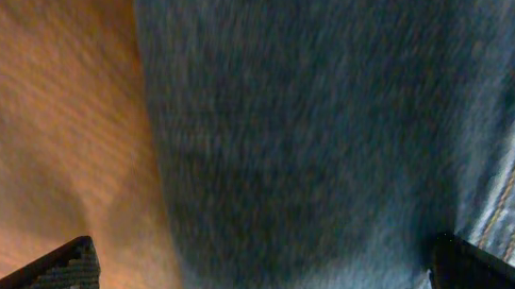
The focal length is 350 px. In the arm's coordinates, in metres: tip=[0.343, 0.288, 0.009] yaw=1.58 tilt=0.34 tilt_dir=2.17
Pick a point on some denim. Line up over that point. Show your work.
Denim: pixel (377, 78)
Going straight down, the gripper lands at: (253, 229)
Error right in the picture ≈ 0.034 m
Error up in the picture ≈ 0.047 m
Picture right, in the arm's axes = (cos(yaw), sin(yaw)) = (cos(1.58), sin(1.58)) = (-0.009, 1.000)
Picture up, in the arm's axes = (-sin(yaw), cos(yaw)) = (-1.000, -0.009)
Move = error right × picture right + error up × picture up = 0.034 × (-0.009, 1.000) + 0.047 × (-1.000, -0.009) = (-0.047, 0.034) m
New position = tip + move = (0.343, 0.288) + (-0.047, 0.034) = (0.296, 0.322) m
Length of the move = √((-0.047)² + 0.034²) = 0.058 m
Lined up already (within 0.02 m)? 0.058 ≥ 0.02, so no
